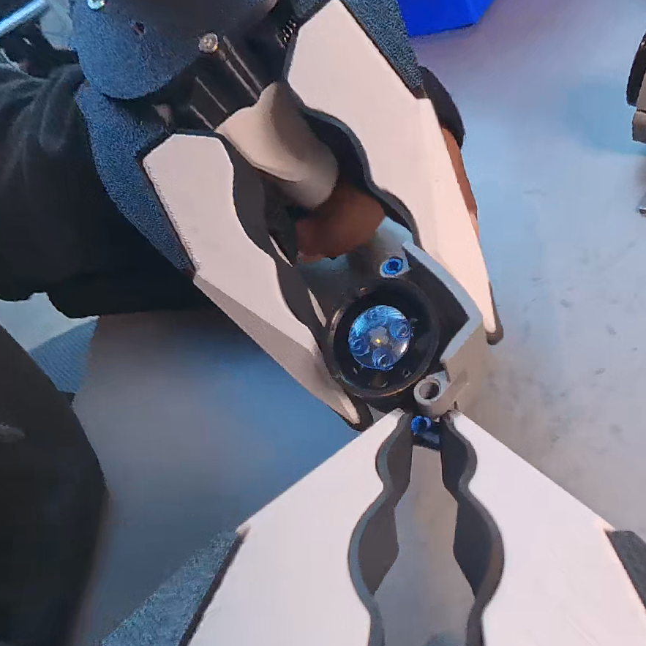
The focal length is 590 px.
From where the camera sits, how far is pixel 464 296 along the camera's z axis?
0.471 ft

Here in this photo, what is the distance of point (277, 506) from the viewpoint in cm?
9.9

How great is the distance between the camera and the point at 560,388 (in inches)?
7.42

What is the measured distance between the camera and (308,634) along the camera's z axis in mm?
71

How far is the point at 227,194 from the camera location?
0.620 feet

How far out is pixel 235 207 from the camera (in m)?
0.187

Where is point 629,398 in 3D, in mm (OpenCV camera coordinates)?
(97, 23, 172)

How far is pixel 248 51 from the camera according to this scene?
8.00 inches

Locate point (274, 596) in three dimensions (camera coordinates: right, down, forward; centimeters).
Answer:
(-0.7, 3.8, 7.8)

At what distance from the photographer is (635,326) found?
0.190m

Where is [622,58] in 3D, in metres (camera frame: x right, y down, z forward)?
(0.147, -0.124, 0.303)

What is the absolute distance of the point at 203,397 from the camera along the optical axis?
286 mm
